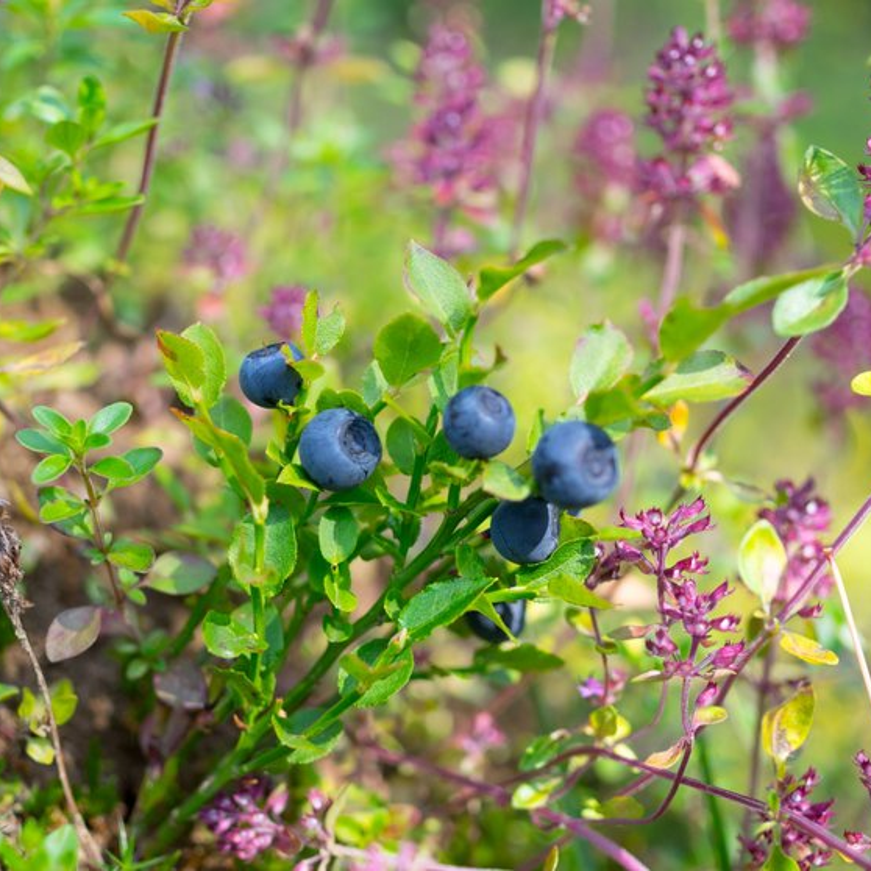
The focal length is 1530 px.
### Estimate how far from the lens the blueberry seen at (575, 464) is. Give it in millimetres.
about 138 mm

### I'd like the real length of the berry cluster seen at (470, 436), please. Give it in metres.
about 0.036 m

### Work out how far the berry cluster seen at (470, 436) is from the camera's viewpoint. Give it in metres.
about 0.142 m

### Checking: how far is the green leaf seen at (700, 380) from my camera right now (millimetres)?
about 143 mm

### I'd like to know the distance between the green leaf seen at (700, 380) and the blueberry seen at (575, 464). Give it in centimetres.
about 1.5 cm

